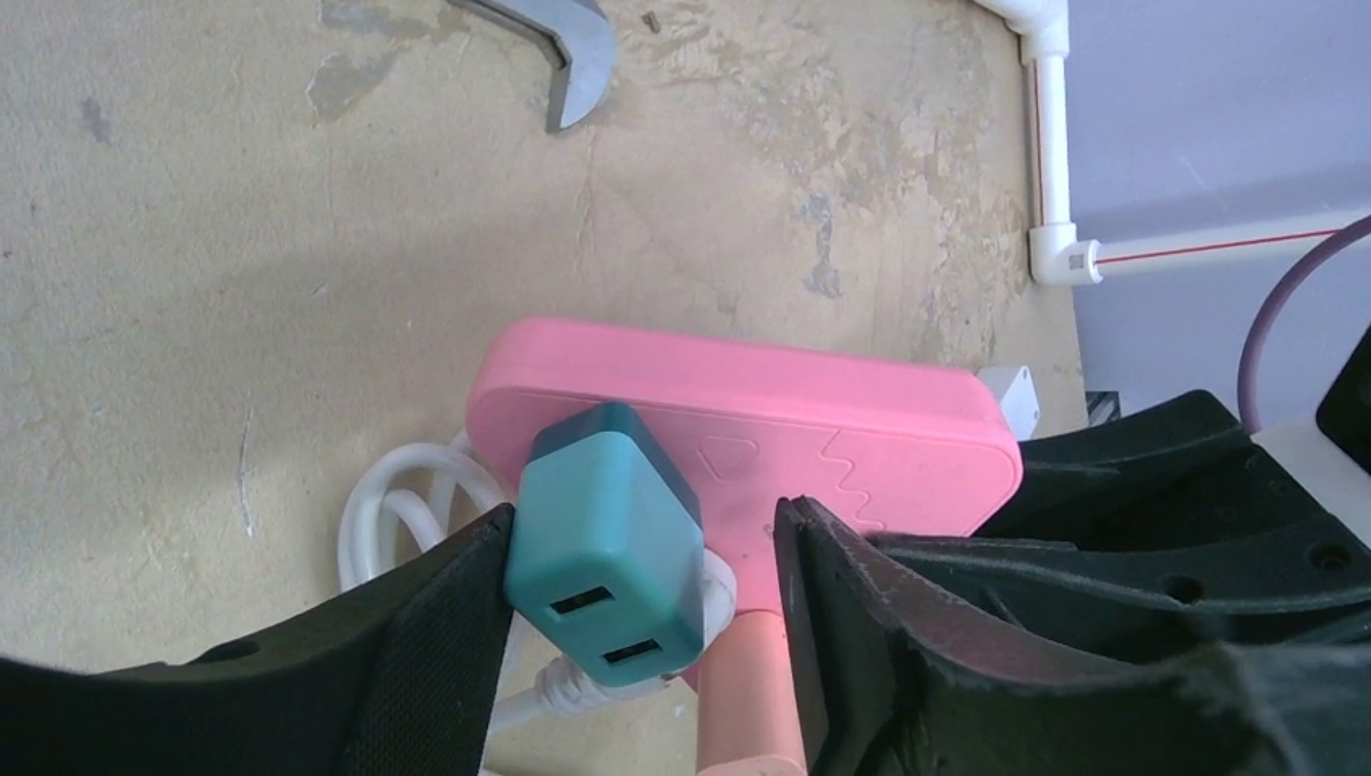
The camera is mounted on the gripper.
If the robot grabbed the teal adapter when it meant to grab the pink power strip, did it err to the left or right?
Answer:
left
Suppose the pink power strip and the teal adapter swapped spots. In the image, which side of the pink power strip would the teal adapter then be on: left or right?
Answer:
right
